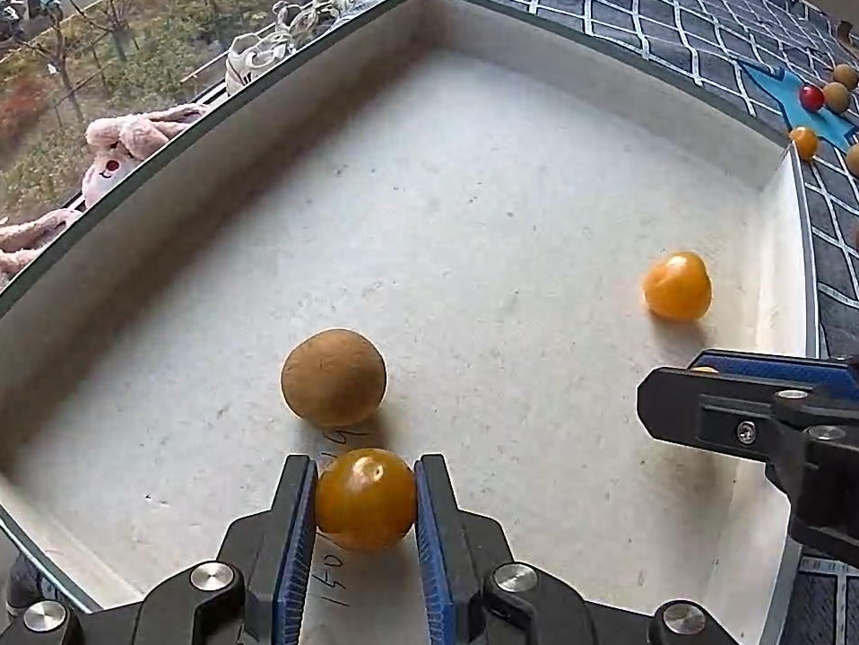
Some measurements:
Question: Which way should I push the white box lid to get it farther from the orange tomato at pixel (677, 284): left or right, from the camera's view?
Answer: left

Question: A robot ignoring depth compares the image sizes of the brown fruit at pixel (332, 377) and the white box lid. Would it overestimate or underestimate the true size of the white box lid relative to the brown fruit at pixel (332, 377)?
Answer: underestimate

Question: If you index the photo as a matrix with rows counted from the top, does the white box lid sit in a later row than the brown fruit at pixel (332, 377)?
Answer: no

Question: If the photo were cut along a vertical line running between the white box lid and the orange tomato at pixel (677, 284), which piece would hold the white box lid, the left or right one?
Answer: left

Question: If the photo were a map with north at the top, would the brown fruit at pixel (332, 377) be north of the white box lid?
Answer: no

